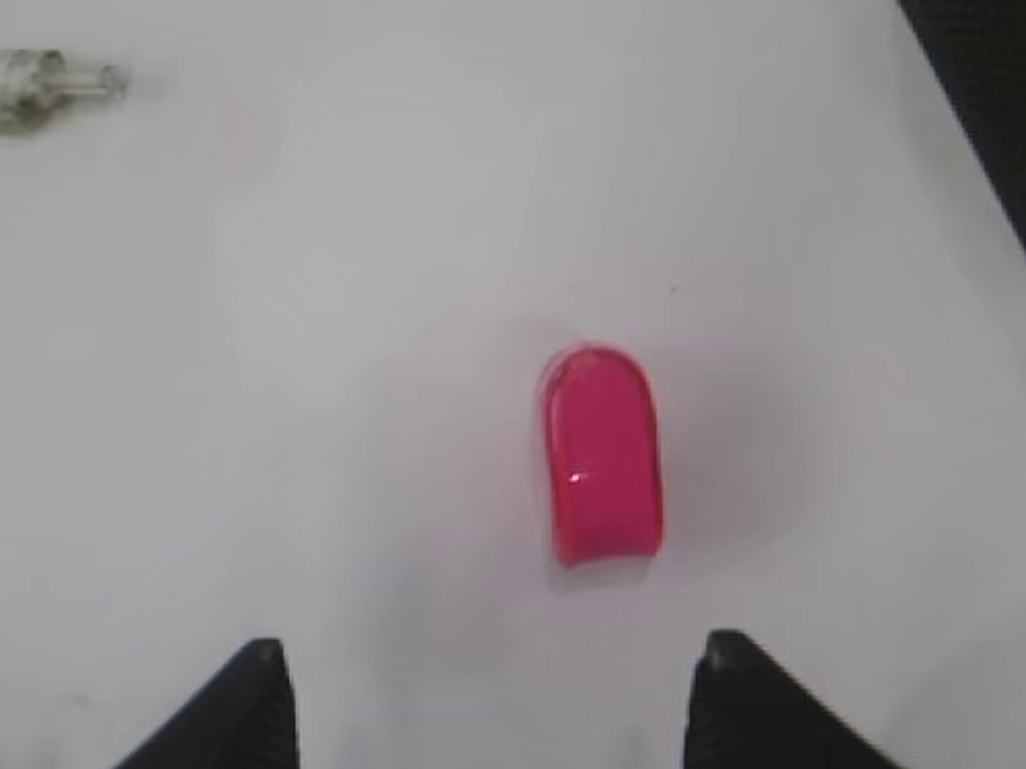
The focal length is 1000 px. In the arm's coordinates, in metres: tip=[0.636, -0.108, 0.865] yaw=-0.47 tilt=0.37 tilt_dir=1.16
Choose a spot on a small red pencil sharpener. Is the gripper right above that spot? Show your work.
Small red pencil sharpener: at (602, 429)
Spot straight below the gripper: (487, 558)
Gap right in the image ~ 0.019 m
Gap up in the image ~ 0.027 m
Image right, in the arm's axes = (cos(yaw), sin(yaw)) = (cos(-0.47), sin(-0.47)) = (0.892, -0.453)
Image up, in the arm's axes = (-sin(yaw), cos(yaw)) = (0.453, 0.892)
Move = gap right * image right + gap up * image up = 0.019 * (0.892, -0.453) + 0.027 * (0.453, 0.892) = (0.029, 0.015) m
Target = tip + move = (0.636, -0.108) + (0.029, 0.015) = (0.665, -0.093) m
Distance to move = sqrt(0.029**2 + 0.015**2) = 0.033 m
Lined up (within 0.02 m)? 0.033 >= 0.02, so no
